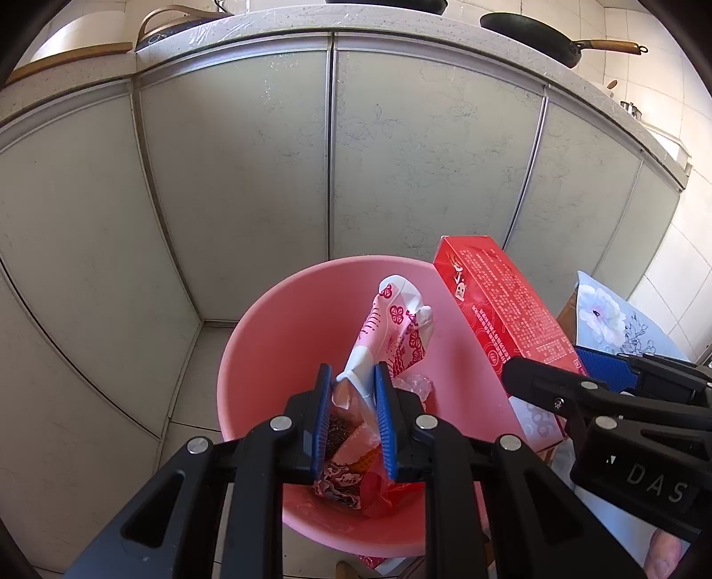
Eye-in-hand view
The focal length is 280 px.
1. Okay, the pink-and-white patterned wrapper at 392,325 versus the red box at 498,303: which one's closer to the camera? Reply in plain English.
When the pink-and-white patterned wrapper at 392,325 and the red box at 498,303 are compared by distance to the camera, the closer is the red box.
2. what's the real distance the pink-and-white patterned wrapper at 392,325 to point 372,204
Reply in plain English.
In the real scene, the pink-and-white patterned wrapper at 392,325 and point 372,204 are separated by 40.0 centimeters, point to point.
3. what's the real distance point 158,147 to the pink bin at 285,321
Reply in plain English.
Straight-line distance, point 158,147 to the pink bin at 285,321: 48.3 centimeters.
